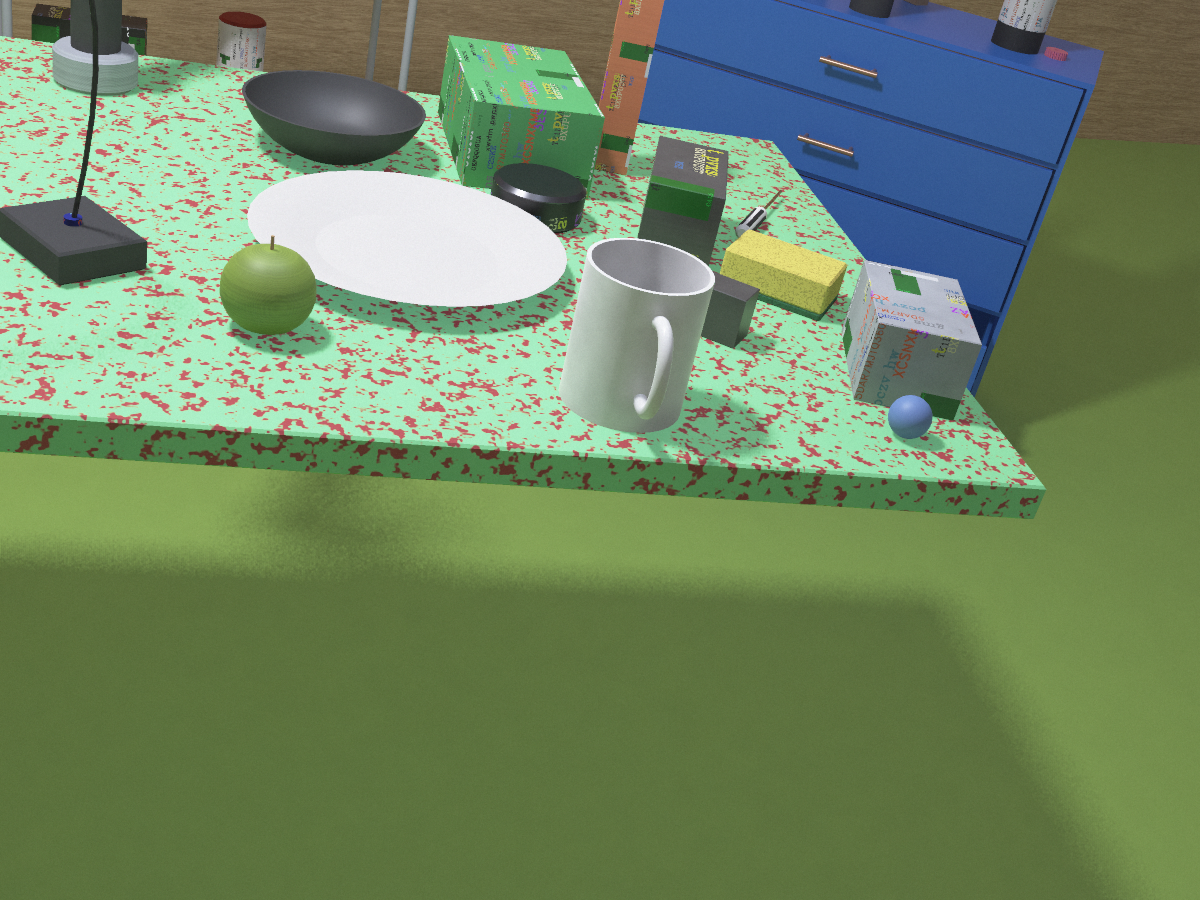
Going straight from the box near 909,338 to the can near 542,194 covers 0.36 m.
Going straight from the plate near 409,238 to the bowl near 332,112 covers 0.26 m.
Going straight from the point at 1013,45 to the point at 58,353 covers 2.04 m.
Going straight from the point at 543,237 to the point at 775,289 covers 0.20 m.
Going straight from the point at 434,186 to the point at 403,513 covers 1.05 m.
